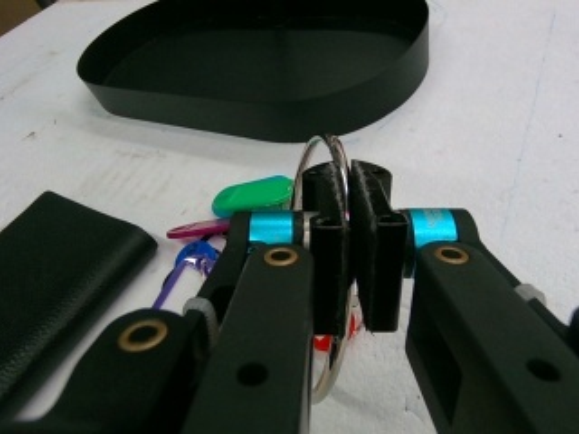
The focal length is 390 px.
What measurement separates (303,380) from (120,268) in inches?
6.56

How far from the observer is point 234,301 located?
0.06 metres

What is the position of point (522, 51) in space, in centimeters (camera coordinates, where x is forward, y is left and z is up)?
(23.6, -14.5, 10.3)

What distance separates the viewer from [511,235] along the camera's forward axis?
16.0cm

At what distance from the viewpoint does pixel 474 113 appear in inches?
8.39

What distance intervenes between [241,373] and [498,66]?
9.98 inches

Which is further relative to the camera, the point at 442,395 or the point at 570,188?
the point at 570,188

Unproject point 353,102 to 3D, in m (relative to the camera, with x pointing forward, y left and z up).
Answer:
(0.215, -0.036, 0.063)

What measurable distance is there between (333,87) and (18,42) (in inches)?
19.16

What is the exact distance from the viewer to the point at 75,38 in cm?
48.0

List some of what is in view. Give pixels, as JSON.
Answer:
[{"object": "large metal ring", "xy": [342, 160]}]

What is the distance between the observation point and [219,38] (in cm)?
36.1

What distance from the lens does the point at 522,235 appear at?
15.9 centimetres

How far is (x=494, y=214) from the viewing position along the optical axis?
0.555ft

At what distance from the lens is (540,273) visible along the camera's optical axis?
0.483 feet

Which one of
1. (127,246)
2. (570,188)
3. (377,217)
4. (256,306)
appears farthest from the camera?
(127,246)

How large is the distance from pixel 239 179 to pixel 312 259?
0.16 meters

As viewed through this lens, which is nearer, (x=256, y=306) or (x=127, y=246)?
(x=256, y=306)
